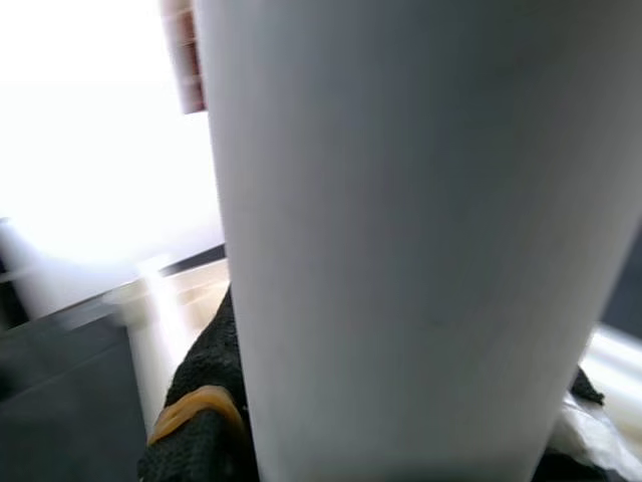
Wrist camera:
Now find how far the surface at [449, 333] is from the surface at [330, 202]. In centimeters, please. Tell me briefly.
Roughly 2.2 centimetres.

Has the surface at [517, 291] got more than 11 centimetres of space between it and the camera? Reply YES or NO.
NO

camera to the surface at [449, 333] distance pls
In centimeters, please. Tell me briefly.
About 4.9 centimetres.

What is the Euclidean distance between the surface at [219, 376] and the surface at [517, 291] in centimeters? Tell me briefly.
Approximately 4.5 centimetres.

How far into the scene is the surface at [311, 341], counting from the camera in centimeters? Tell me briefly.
Roughly 5.4 centimetres from the viewpoint.

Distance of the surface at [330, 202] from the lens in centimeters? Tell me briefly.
Somewhere near 4.6 centimetres.

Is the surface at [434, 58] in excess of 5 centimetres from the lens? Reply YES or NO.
NO

